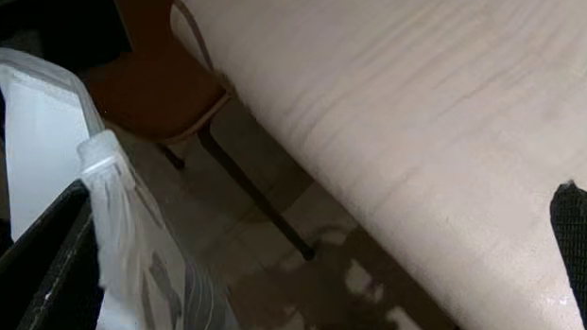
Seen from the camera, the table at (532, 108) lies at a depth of 33.3 cm.
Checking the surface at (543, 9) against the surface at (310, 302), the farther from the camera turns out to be the surface at (310, 302).
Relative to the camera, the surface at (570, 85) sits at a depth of 32.9 cm.
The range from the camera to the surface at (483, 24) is 36.7 cm.
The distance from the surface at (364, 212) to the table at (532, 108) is 10.8 cm.
